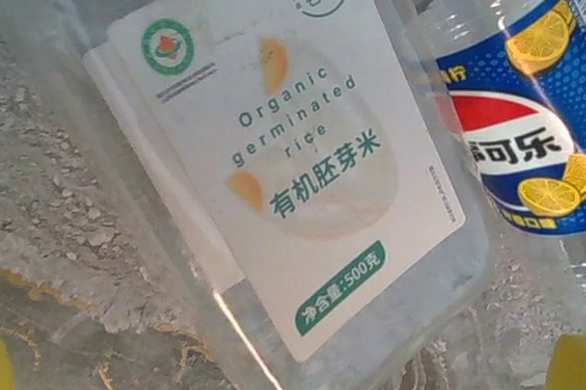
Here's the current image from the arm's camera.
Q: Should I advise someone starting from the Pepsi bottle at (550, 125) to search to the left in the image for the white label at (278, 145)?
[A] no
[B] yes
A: [B]
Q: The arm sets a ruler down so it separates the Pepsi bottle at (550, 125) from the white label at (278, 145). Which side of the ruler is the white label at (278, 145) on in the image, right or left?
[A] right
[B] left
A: [B]
